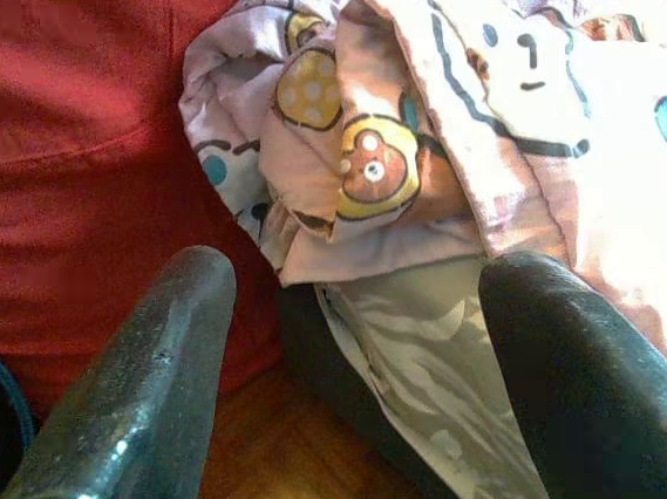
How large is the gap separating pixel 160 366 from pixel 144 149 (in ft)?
1.387

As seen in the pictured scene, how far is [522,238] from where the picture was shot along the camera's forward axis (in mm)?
329

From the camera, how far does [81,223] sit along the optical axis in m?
0.438

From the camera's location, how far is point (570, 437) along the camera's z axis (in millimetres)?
72

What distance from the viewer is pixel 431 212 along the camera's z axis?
1.098ft

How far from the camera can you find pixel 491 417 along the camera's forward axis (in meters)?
0.374

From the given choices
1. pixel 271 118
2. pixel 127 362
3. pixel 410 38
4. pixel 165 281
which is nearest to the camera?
pixel 127 362

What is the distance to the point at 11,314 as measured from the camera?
1.484ft

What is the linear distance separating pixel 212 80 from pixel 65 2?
138 mm

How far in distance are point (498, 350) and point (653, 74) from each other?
0.449m

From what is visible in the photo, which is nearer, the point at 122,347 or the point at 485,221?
the point at 122,347

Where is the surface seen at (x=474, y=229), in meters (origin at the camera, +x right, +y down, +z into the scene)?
(0.100, -0.015, 0.341)

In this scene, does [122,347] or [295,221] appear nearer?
[122,347]

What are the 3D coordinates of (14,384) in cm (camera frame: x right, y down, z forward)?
(-33.0, 14.0, 47.4)

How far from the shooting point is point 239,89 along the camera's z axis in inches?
16.30

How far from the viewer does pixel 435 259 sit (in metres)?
0.358

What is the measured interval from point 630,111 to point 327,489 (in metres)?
0.559
